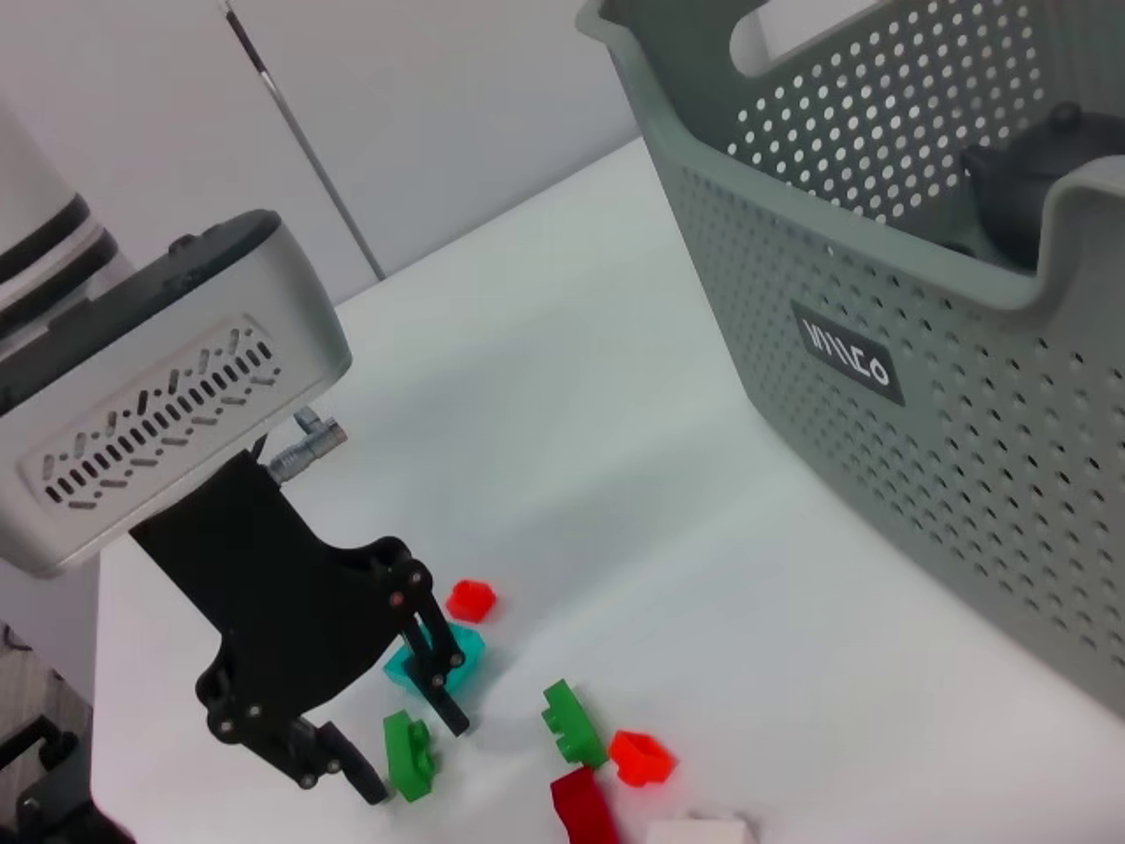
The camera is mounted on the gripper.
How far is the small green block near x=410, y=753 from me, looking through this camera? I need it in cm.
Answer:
The camera is 39.4 centimeters from the small green block near x=410, y=753.
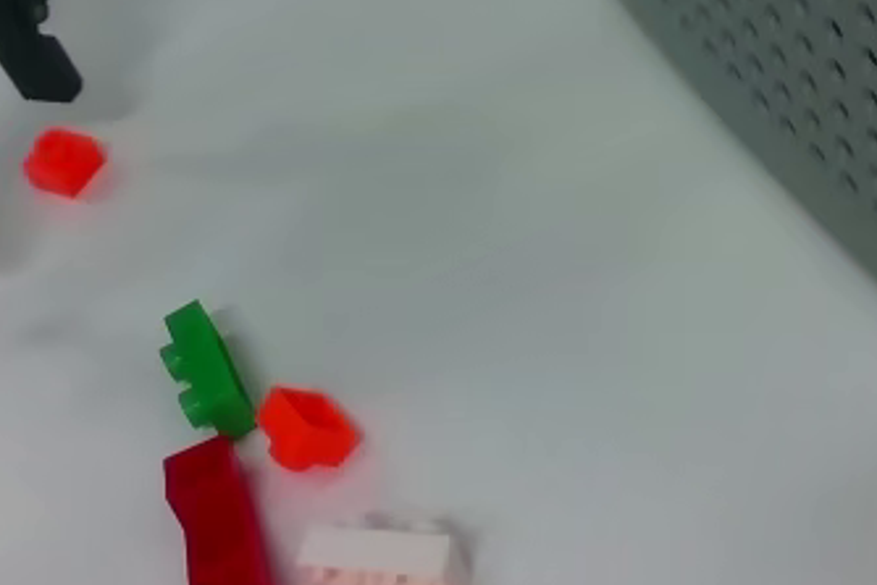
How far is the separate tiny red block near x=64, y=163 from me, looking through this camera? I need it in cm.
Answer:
The camera is 42.4 centimeters from the separate tiny red block near x=64, y=163.
